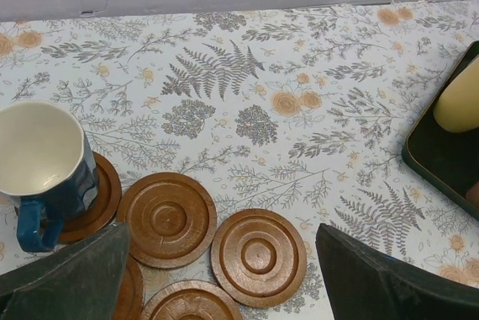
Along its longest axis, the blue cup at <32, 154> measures 0.108 meters.
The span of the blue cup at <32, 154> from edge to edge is 0.073 meters.
